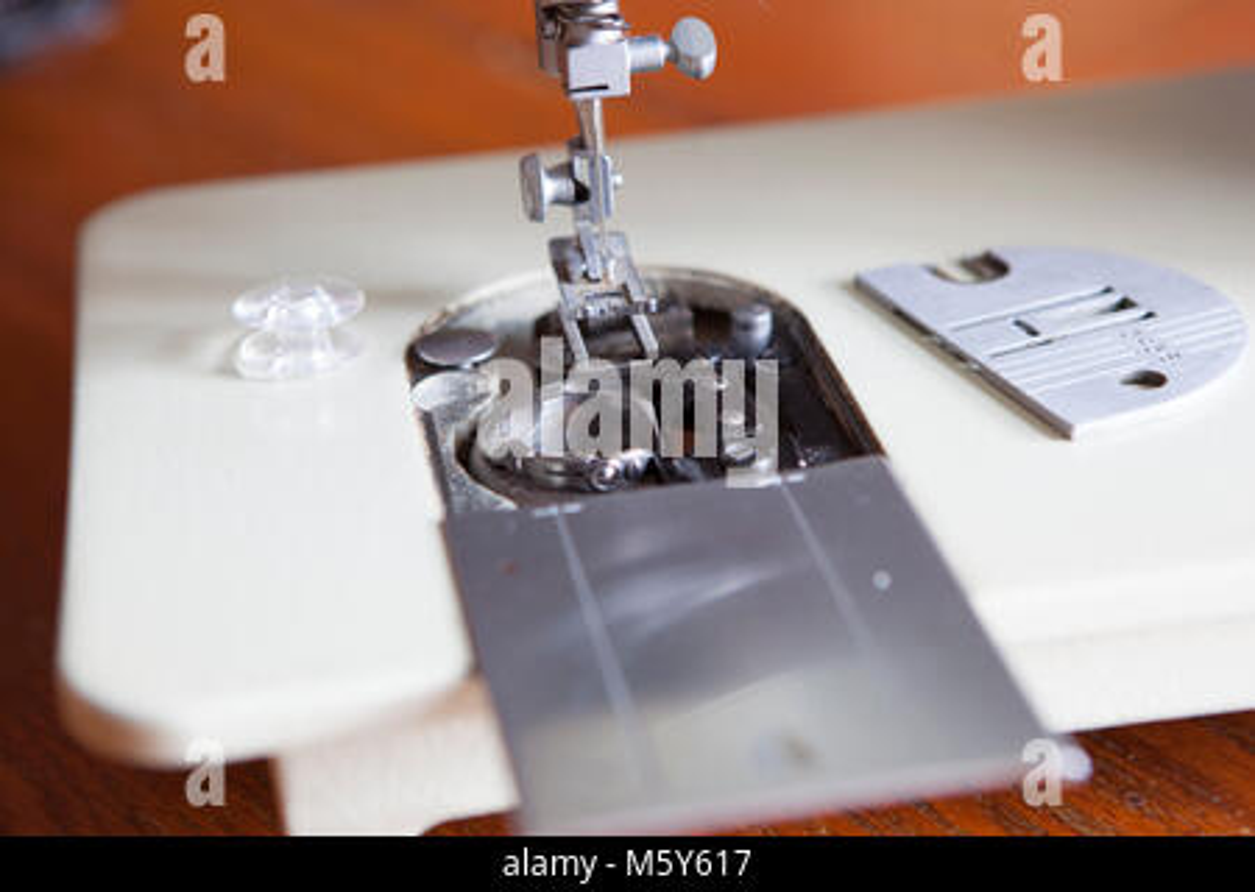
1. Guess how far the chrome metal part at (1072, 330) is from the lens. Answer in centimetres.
37.5
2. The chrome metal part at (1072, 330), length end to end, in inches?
2.3
